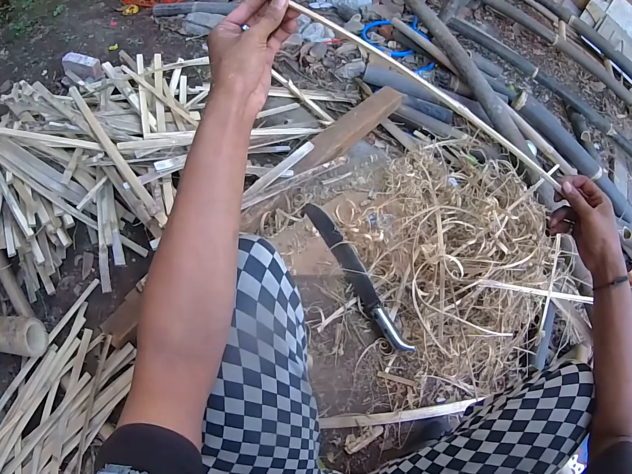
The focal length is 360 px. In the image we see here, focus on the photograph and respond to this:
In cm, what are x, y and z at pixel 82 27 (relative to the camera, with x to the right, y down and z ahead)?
(-93.2, -79.0, 98.5)

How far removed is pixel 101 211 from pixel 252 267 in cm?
49.5

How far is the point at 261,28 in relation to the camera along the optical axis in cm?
29.8

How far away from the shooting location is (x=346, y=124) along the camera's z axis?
35.90 inches

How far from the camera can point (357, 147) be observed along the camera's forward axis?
943 mm

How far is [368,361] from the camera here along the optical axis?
69.4 cm

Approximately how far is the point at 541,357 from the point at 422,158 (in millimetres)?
631

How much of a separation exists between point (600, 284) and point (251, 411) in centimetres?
45.7

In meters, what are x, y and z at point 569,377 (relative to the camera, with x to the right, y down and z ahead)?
(0.328, 0.194, 0.353)

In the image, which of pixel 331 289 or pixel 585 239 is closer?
pixel 585 239

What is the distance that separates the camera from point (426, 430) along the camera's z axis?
2.136 feet

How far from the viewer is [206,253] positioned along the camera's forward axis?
0.994ft

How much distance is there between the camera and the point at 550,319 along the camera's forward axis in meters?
0.79

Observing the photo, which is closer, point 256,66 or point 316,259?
point 256,66

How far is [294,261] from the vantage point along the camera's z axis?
0.76 m

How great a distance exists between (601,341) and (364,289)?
48.8cm

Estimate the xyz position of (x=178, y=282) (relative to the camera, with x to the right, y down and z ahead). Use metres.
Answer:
(-0.116, 0.040, 0.286)

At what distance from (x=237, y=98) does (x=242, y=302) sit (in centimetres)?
19.9

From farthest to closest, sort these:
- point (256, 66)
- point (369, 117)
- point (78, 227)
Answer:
point (369, 117)
point (78, 227)
point (256, 66)

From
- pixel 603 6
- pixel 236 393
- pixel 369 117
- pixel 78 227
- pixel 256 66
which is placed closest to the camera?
pixel 256 66

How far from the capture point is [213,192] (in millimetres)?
307

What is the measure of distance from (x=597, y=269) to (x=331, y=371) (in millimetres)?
518

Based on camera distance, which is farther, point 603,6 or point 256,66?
point 603,6
